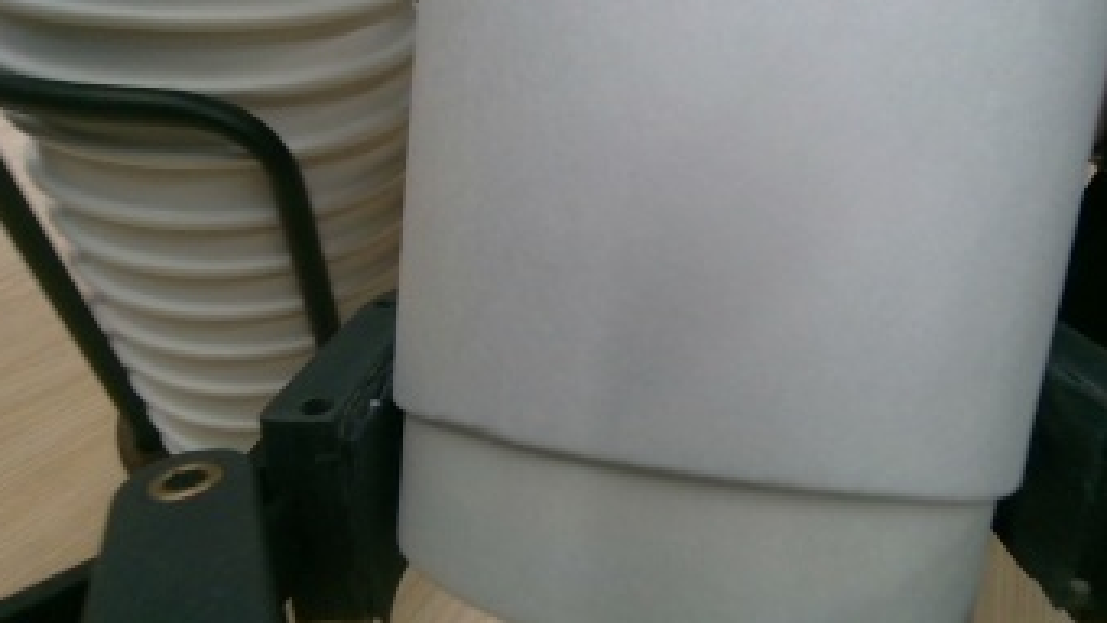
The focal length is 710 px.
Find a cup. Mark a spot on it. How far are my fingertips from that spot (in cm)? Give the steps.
Where the fingertips would meet: pixel (674, 332), depth ≈ 11.4 cm
Cup: pixel (738, 222), depth ≈ 5.4 cm
Ahead = object depth - fingertip depth = 5.4 - 11.4 = -6.0 cm
Right of the fingertips ≈ 0.0 cm
Down from the fingertips ≈ -1.2 cm
Distance = √(ahead² + right² + down²) = √((-6.0)² + 0.0² + (-1.2)²) = 6.1 cm
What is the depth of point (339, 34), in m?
0.135
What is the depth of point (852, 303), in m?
0.055
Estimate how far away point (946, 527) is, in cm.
6.1
